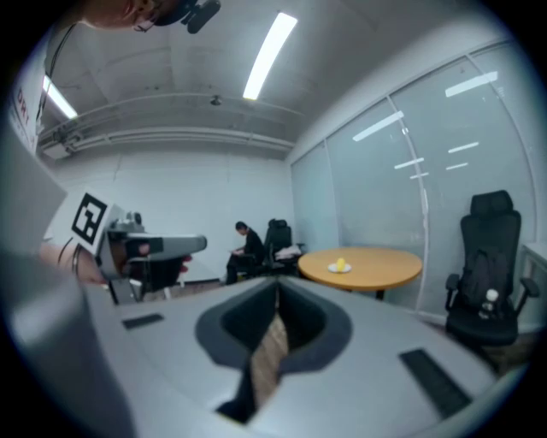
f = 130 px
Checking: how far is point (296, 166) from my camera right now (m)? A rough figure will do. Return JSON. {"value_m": 2.56}
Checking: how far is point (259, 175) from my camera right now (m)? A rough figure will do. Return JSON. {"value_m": 2.68}
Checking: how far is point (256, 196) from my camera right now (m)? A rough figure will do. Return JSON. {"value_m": 2.62}
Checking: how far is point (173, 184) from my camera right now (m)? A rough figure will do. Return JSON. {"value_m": 2.04}
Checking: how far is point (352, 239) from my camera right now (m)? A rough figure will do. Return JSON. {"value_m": 1.48}
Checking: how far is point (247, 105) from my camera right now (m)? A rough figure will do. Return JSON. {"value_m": 2.06}
